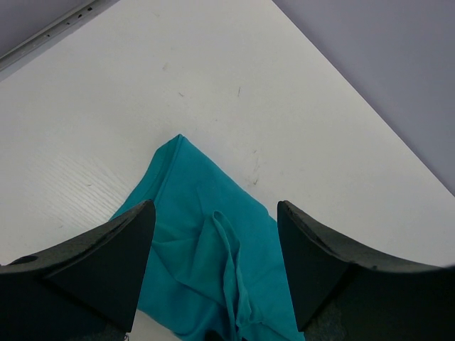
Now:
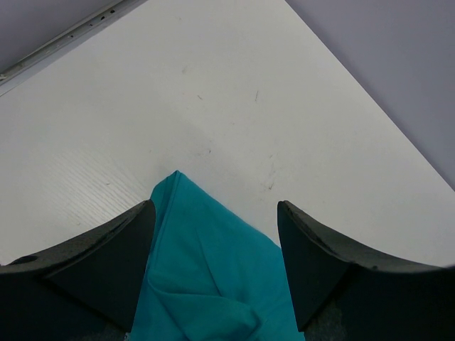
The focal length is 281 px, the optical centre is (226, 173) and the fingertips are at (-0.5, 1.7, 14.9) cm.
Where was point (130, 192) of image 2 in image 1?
[112, 192]
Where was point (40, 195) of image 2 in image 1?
[20, 199]
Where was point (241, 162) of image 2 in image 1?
[225, 158]
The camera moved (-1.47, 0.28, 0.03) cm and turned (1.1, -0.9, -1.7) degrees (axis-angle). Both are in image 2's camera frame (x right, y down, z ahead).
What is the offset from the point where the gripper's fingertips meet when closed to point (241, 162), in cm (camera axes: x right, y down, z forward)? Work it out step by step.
Same point in image 1: (225, 158)
Lens distortion: small
Corrected for the turn = (225, 158) rotated by (-1.1, 0.9, 1.7) degrees = (230, 163)
Parallax in x = 230 - 241 = -11 px
Pixels from centre = 230 - 226 = 4 px
Depth = (focal length * move right - pixels from centre * move ahead) / parallax = (281 * (-1.47) - 4 * 0.03) / (-11) = (-413.07 - 0.12) / (-11) = -413.19 / (-11) = 37.6 cm
Right of the camera = (x - centre x) * depth / focal length = (241 - 226) * 37.6 / 281 = 2.0 cm
Down from the camera = (y - centre y) * depth / focal length = (162 - 173) * 37.6 / 281 = -1.5 cm
From the fingertips = (right, down, depth) - fingertips = (2.0, -1.5, 37.6) - (-0.5, 1.7, 14.9) = (2.5, -3.2, 22.7) cm
If I closed now, would that point be between the fingertips? no
